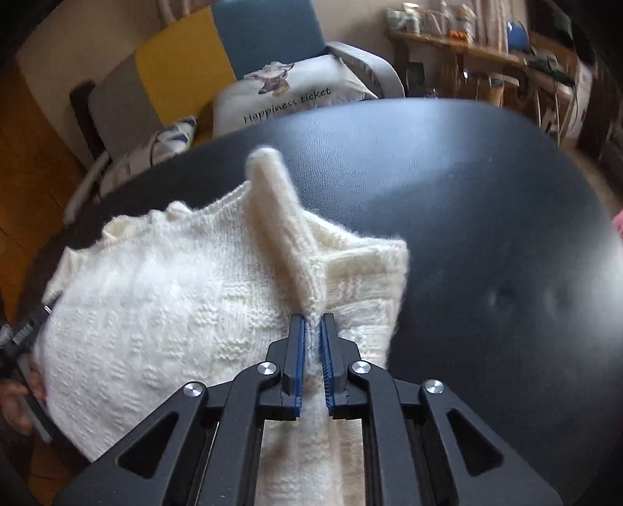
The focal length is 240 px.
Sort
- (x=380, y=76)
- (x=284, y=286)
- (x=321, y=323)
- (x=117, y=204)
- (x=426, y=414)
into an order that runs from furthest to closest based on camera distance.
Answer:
1. (x=380, y=76)
2. (x=117, y=204)
3. (x=284, y=286)
4. (x=321, y=323)
5. (x=426, y=414)

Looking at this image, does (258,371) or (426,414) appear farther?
(258,371)

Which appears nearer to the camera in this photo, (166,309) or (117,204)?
(166,309)

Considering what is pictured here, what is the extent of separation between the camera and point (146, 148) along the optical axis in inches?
25.77

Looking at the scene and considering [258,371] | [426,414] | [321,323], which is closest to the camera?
[426,414]

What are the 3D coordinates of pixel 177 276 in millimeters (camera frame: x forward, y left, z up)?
(166, 100, -13)

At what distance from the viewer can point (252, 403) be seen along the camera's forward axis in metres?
0.060

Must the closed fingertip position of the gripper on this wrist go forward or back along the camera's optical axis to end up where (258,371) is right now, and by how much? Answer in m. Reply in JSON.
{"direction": "back", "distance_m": 0.054}

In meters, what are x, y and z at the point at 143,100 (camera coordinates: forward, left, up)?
(0.676, 0.703, 0.690)

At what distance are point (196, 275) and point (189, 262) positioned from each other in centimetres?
1.6

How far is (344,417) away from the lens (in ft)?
0.218

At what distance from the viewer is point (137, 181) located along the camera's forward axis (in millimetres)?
318

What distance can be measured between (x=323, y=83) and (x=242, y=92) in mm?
263

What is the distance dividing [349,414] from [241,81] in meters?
0.931

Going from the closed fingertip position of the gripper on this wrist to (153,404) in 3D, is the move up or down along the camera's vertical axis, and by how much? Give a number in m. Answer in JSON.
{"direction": "down", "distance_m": 0.061}

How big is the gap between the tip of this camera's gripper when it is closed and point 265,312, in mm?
27

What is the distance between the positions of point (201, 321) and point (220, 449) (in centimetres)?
10.9

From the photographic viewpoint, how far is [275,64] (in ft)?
2.083

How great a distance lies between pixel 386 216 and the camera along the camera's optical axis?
0.547 ft

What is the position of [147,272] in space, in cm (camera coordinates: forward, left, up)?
(17.6, 14.0, -1.0)

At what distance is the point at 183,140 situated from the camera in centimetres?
68.9

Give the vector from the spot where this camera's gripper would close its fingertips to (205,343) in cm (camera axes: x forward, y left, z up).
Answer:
(0.3, 6.4, -1.5)

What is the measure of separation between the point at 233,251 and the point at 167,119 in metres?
1.012

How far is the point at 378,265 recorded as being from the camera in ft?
0.413

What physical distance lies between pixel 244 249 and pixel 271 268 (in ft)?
0.094

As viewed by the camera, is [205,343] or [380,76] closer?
[205,343]

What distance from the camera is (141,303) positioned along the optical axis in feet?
0.518
